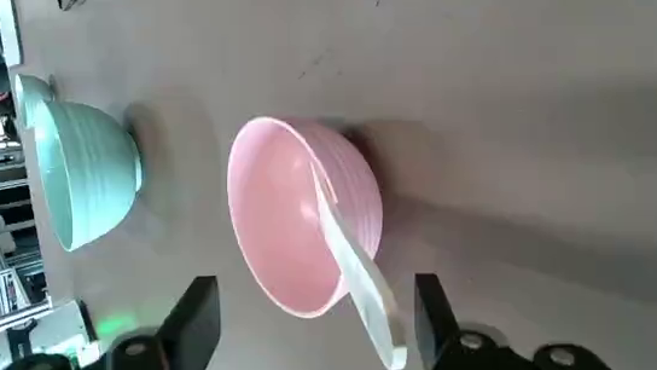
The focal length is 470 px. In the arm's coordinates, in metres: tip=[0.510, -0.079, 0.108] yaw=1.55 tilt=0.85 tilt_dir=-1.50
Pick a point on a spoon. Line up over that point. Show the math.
Spoon: pixel (372, 295)
Where the gripper would land: (501, 204)
Error right in the image ≈ 0.004 m
Error up in the image ≈ -0.009 m
Image right, in the arm's axes = (cos(yaw), sin(yaw)) = (cos(1.55), sin(1.55)) = (0.021, 1.000)
Image up, in the arm's axes = (-sin(yaw), cos(yaw)) = (-1.000, 0.021)
Move = error right · image right + error up · image up = 0.004 · (0.021, 1.000) + (-0.009) · (-1.000, 0.021) = (0.009, 0.004) m
Goal = tip + move = (0.510, -0.079) + (0.009, 0.004) = (0.519, -0.075) m
Length of the move = √(0.009² + 0.004²) = 0.010 m
Already lined up (within 0.02 m)? 0.010 < 0.02, so yes
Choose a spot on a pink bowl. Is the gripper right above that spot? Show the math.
Pink bowl: pixel (273, 202)
Where the gripper would land: (501, 204)
Error right in the image ≈ -0.155 m
Error up in the image ≈ -0.033 m
Image right, in the arm's axes = (cos(yaw), sin(yaw)) = (cos(1.55), sin(1.55)) = (0.021, 1.000)
Image up, in the arm's axes = (-sin(yaw), cos(yaw)) = (-1.000, 0.021)
Move = error right · image right + error up · image up = -0.155 · (0.021, 1.000) + (-0.033) · (-1.000, 0.021) = (0.030, -0.156) m
Goal = tip + move = (0.510, -0.079) + (0.030, -0.156) = (0.540, -0.235) m
Length of the move = √(0.030² + (-0.156)²) = 0.159 m
Lined up (within 0.02 m)? 0.159 ≥ 0.02, so no
